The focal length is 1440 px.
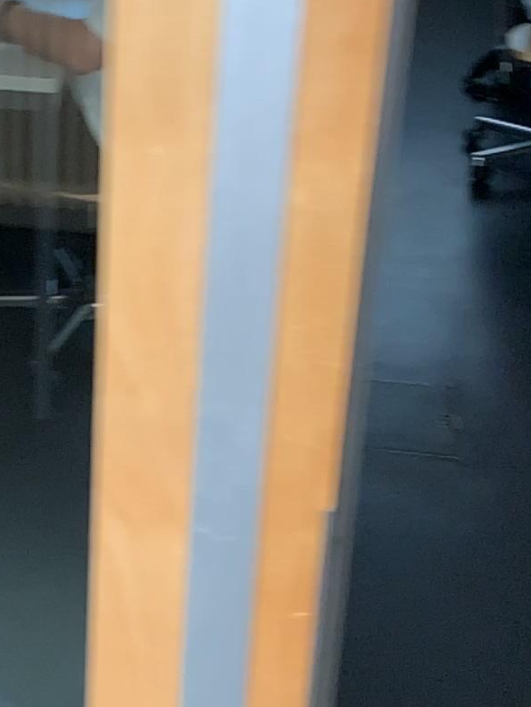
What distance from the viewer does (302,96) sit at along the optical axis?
663mm

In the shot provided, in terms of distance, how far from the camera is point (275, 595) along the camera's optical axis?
0.81 metres

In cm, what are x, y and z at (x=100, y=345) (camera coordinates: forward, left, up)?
(74, 9, 0)

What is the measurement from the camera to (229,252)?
69cm

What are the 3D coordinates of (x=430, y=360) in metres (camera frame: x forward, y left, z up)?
(3.25, -0.37, -0.01)

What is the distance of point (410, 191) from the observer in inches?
166

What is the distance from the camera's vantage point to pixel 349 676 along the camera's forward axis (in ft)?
7.52

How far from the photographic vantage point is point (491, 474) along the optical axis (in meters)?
2.86

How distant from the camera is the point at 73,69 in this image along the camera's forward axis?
2626 mm

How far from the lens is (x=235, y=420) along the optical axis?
2.43ft

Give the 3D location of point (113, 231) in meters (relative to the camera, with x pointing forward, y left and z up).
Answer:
(0.68, 0.07, 0.06)

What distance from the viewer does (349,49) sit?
0.64m
